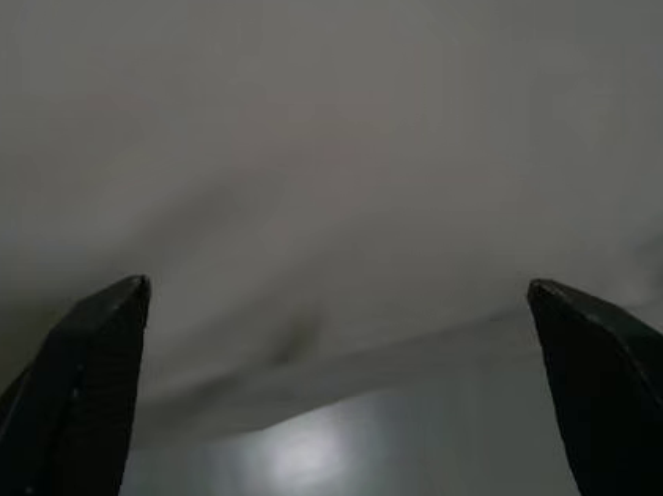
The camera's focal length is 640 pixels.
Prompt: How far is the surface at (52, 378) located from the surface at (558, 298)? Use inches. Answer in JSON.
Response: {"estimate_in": 2.9}

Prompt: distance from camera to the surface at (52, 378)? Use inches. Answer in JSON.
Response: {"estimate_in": 2.9}

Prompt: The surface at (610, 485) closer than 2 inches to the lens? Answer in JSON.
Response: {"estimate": false}

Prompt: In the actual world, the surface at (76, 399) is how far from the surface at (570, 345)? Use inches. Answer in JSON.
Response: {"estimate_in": 2.7}

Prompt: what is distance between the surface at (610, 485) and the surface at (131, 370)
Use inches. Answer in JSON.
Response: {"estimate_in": 2.7}

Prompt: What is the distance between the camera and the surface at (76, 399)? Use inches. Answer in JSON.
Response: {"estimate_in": 2.9}

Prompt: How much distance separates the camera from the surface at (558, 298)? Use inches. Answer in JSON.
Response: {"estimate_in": 4.1}

